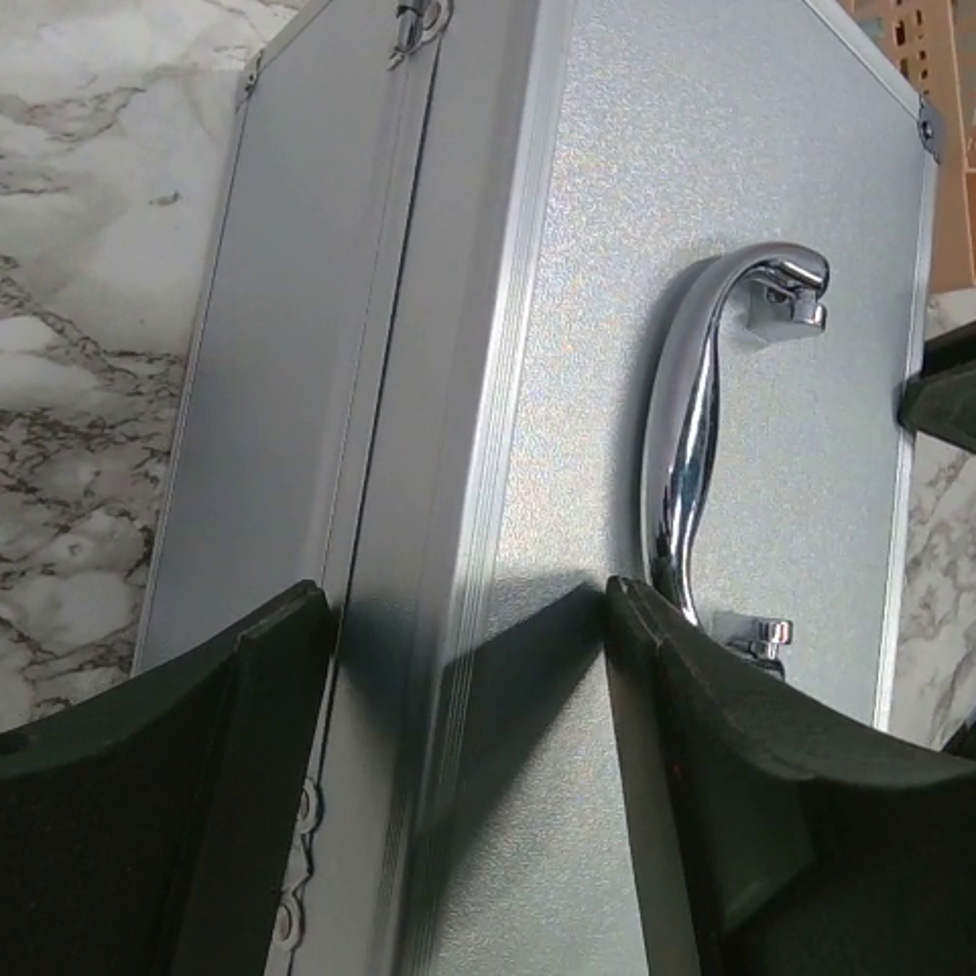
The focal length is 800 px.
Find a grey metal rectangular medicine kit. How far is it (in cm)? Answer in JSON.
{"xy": [470, 222], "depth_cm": 13.6}
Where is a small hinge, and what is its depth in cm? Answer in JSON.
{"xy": [928, 123], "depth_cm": 23.2}
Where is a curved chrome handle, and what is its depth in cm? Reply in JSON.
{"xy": [787, 275], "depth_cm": 17.0}
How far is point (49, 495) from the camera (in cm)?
23.0
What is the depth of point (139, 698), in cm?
8.8
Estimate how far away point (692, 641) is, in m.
0.108
